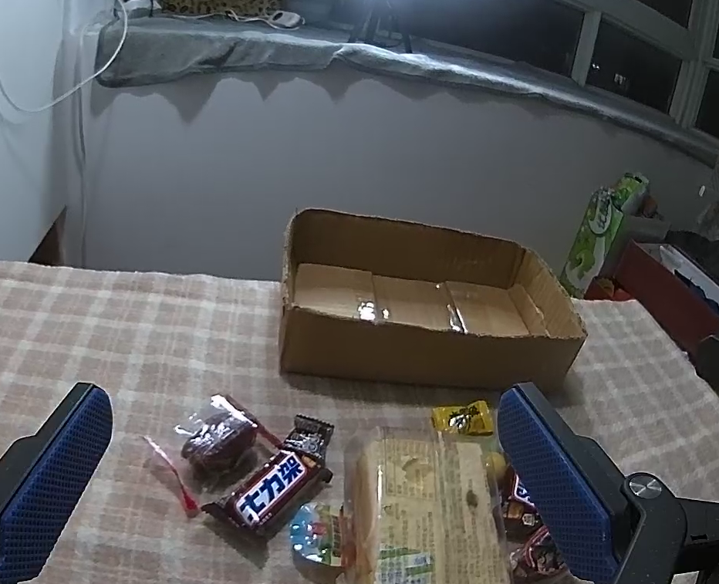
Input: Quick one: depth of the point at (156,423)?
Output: 293 mm
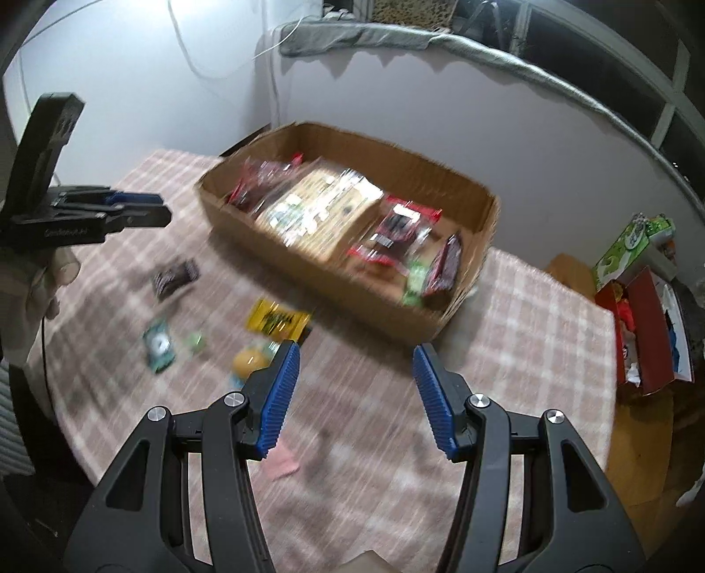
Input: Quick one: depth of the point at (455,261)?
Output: 207 mm
